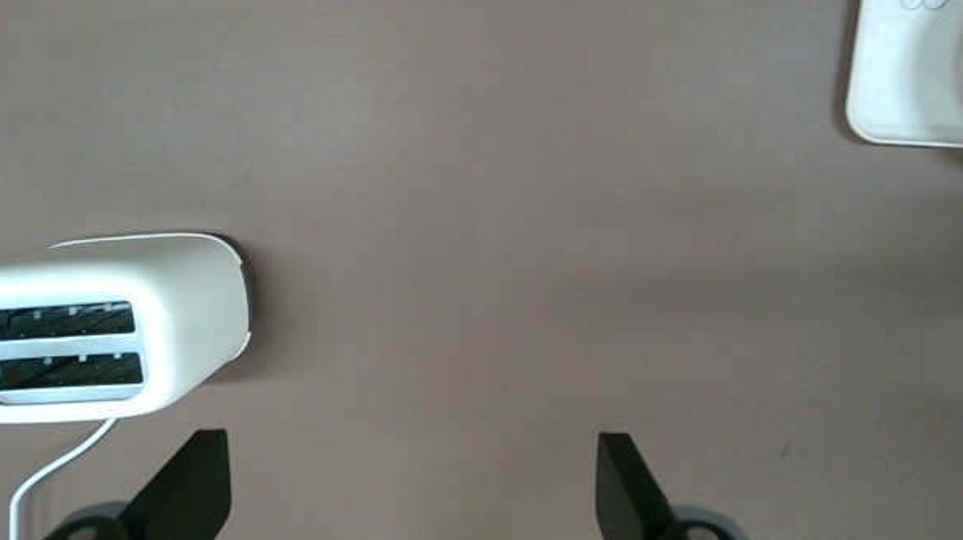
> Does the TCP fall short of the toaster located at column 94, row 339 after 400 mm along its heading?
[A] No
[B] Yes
[A]
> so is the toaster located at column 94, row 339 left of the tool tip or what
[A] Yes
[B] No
[A]
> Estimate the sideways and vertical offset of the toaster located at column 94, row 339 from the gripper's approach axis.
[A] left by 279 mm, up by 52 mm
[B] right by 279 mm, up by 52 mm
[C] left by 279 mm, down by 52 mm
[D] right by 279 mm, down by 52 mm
[C]
